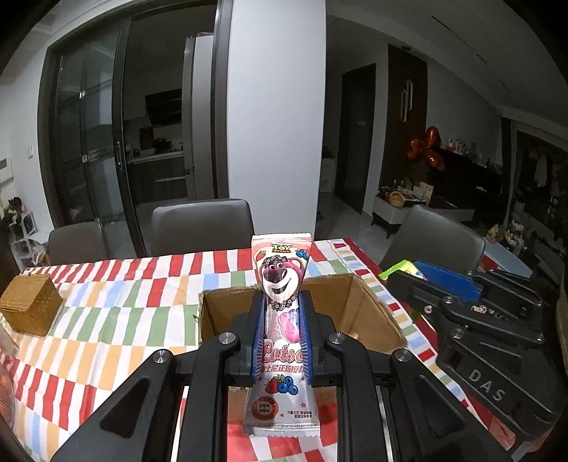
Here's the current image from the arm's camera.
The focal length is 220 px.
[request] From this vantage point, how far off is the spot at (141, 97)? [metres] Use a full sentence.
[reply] In this image, the depth of the spot at (141, 97) is roughly 2.30 m.
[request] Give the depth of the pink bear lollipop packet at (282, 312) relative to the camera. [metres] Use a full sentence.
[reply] Seen from the camera, the pink bear lollipop packet at (282, 312) lies at a depth of 0.11 m.
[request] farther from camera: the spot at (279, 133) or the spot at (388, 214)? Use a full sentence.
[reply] When the spot at (279, 133) and the spot at (388, 214) are compared by camera distance, the farther is the spot at (388, 214).
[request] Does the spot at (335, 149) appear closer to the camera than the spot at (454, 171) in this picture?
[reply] No.
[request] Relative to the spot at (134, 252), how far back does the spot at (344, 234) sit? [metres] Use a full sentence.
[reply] The distance from the camera to the spot at (344, 234) exceeds that to the spot at (134, 252) by 0.86 m.
